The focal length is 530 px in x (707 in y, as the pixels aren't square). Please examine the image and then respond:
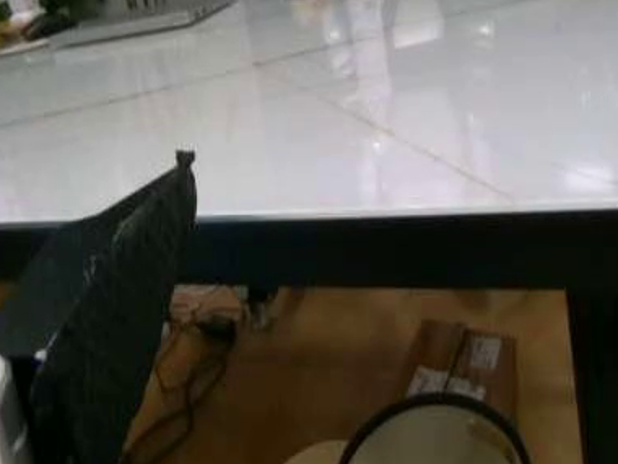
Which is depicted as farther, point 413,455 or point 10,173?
point 413,455

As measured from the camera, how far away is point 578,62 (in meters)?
0.386

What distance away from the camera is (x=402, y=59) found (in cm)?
49.5

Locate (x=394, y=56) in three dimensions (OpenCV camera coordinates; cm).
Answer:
(8.5, -13.0, 50.7)

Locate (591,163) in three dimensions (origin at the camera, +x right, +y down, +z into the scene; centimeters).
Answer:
(15.3, -2.7, 26.9)

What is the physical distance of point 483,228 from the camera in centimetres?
26.8

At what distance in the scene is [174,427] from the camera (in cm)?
145.1

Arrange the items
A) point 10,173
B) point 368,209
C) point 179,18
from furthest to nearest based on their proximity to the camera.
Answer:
point 179,18
point 10,173
point 368,209

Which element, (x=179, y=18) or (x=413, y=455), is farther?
(x=179, y=18)

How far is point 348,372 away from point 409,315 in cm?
23.8

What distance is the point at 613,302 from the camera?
321 millimetres

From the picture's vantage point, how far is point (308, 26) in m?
0.706

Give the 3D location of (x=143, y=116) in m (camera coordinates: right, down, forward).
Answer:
(-0.163, -0.087, 0.540)

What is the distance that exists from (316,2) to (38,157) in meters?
0.464

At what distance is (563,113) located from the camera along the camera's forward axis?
323 mm

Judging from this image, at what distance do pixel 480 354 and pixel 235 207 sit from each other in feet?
2.796

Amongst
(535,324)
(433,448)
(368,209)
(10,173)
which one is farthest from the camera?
(535,324)

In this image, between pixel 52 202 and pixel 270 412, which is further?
pixel 270 412

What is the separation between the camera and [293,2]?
875 mm

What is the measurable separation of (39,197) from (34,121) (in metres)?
0.226

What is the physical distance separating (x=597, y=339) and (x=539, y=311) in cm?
117.5

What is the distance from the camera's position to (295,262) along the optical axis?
327mm

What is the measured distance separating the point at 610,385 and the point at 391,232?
187 millimetres
